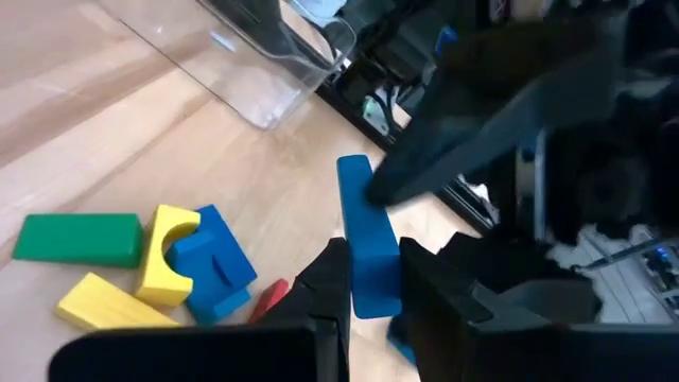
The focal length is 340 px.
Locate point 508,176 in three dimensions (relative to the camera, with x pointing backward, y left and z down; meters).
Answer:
(-0.154, -0.074, -0.007)

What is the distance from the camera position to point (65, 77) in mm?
274

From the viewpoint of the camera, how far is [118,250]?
21.6 cm

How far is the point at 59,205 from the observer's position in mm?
225

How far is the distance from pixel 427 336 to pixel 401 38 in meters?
0.425

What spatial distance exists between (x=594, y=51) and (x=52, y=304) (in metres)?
0.279

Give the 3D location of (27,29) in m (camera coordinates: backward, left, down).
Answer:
(-0.276, 0.255, -0.132)

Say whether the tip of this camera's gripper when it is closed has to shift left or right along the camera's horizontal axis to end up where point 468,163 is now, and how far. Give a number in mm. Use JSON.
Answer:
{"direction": "right", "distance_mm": 28}

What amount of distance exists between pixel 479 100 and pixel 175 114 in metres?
0.295

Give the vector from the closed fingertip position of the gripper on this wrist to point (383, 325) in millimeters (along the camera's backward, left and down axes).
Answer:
(-245, -31, 118)

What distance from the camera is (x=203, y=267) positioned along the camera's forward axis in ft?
0.818

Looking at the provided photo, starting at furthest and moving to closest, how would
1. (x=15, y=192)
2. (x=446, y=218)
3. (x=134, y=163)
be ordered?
(x=446, y=218)
(x=134, y=163)
(x=15, y=192)

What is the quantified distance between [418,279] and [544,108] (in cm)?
7.1

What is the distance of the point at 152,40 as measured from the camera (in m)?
0.357

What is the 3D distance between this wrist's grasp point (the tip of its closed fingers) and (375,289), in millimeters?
12

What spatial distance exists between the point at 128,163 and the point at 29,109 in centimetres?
7.2

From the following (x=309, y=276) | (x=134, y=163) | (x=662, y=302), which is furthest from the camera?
(x=662, y=302)

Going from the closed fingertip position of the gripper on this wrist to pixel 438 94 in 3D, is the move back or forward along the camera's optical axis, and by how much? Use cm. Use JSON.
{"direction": "forward", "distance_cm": 1.8}

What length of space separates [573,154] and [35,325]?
0.281 m

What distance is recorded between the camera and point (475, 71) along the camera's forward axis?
0.124 meters

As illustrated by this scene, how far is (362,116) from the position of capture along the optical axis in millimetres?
529

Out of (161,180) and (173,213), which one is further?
(161,180)

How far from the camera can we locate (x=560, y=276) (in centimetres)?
14.0

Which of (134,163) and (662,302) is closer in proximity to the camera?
(134,163)

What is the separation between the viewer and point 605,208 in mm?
136

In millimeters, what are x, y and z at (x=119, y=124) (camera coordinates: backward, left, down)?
(-282, 185, -56)

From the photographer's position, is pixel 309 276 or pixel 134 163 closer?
pixel 309 276
